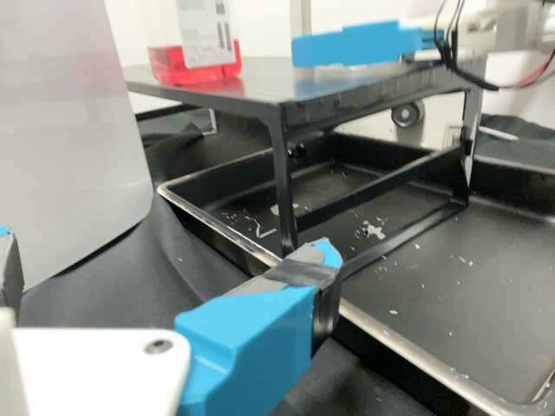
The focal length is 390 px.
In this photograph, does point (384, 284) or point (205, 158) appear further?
point (205, 158)

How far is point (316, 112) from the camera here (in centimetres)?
24.4

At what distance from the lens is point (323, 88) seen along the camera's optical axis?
0.846 feet

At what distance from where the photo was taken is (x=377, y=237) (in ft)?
1.203

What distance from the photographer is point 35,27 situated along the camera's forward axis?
1.008ft

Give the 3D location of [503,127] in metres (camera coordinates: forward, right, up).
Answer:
(0.611, 0.354, 0.127)

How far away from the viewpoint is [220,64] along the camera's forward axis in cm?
36.2

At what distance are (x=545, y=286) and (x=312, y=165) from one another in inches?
12.34

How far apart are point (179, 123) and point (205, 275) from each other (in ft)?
1.864

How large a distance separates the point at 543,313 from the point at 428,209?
0.162 meters

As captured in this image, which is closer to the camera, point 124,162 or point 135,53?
point 124,162

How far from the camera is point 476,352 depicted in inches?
9.54

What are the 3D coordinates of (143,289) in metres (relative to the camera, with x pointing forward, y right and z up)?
(0.329, -0.111, -0.067)

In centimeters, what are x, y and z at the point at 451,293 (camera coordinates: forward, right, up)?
(29.2, 13.1, -6.3)

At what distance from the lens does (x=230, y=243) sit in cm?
32.2

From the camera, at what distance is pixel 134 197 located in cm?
41.3

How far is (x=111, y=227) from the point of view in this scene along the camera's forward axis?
0.394m

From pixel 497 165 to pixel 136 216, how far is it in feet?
1.228

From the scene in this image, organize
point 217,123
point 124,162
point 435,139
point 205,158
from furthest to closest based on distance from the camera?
point 217,123 > point 205,158 > point 435,139 > point 124,162

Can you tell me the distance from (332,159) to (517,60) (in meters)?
0.329

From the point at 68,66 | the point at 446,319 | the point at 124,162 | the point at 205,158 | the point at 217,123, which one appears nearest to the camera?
the point at 446,319

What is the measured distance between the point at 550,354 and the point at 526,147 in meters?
0.363

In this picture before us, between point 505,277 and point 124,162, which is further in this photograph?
point 124,162
